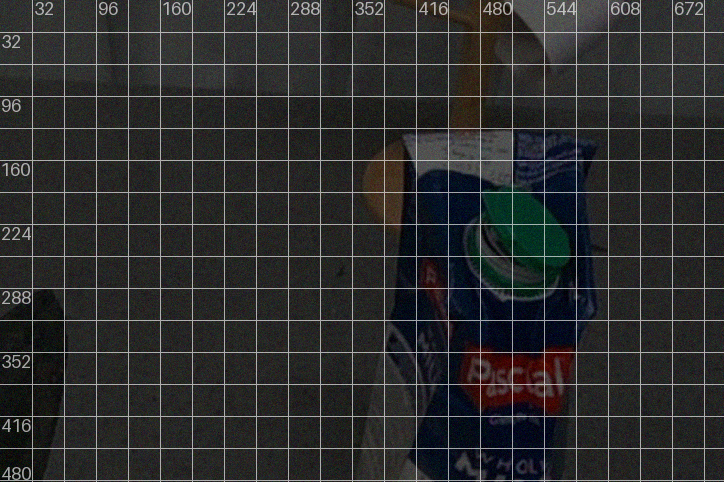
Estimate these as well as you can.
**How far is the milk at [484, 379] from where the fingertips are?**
16.1 cm

